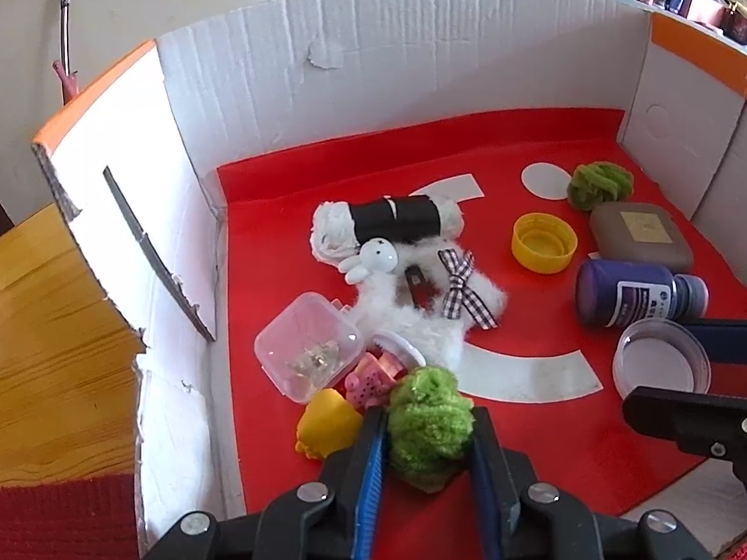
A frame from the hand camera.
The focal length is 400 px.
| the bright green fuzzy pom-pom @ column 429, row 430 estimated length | 4 cm |
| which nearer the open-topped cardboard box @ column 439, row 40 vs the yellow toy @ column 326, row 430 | the yellow toy |
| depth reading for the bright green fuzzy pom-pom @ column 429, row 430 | 10 cm |
